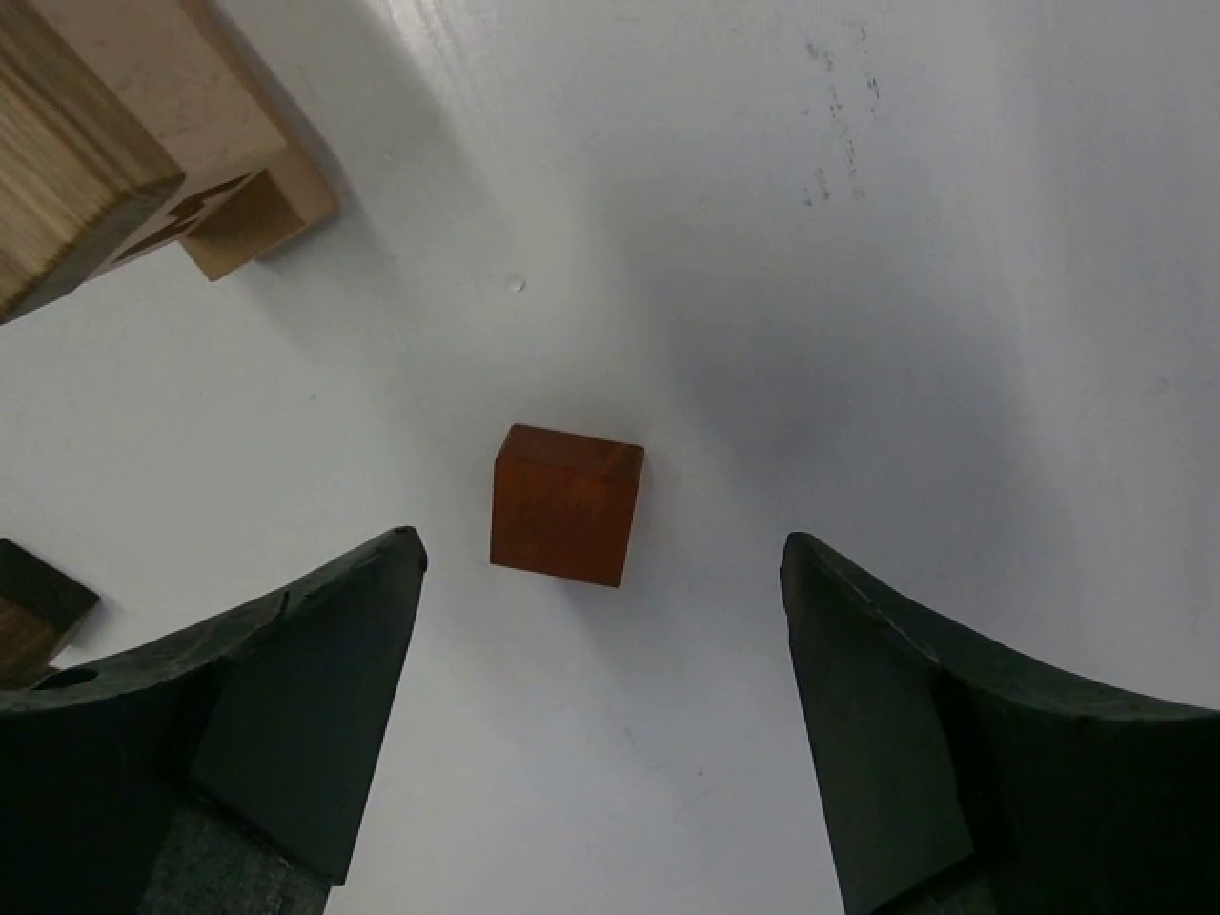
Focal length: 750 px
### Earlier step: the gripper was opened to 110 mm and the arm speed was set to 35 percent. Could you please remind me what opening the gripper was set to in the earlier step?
110 mm

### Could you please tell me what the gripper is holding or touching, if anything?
The gripper does not appear to be holding anything, as its jaws are open.

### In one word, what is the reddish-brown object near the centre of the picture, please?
Cube

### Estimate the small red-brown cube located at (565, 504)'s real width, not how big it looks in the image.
1.2 in.

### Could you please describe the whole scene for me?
The photo looks down on a pale, slightly scuffed surface with a small reddish-brown wooden block near the middle. Two dark gripper jaws reach in from the bottom corners, and a wooden object with light and darker parts is partly visible at the top left. Part of another dark brown piece shows at the left edge.

